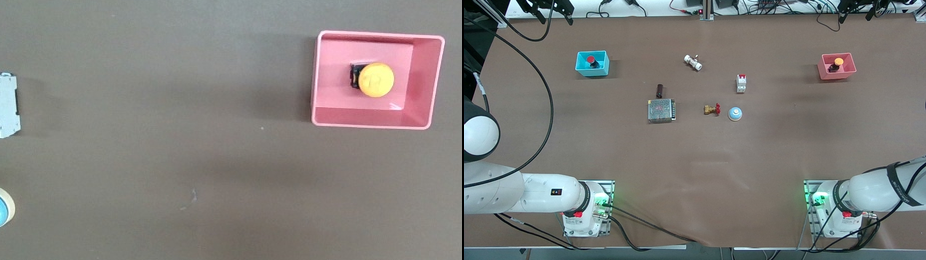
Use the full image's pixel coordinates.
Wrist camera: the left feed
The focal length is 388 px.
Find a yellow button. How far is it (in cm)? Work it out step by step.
Position in the image: (375, 79)
Edge pixels: (372, 62), (372, 97)
Span in pixels = 97 − 62 = 35 px
Real span ≈ 3.9 cm
Distance from the camera = focal length × real span ÷ span in pixels = 388 × 3.9 ÷ 35 = 43.2 cm
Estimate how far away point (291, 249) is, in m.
0.59
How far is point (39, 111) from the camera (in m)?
0.52
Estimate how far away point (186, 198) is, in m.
0.56
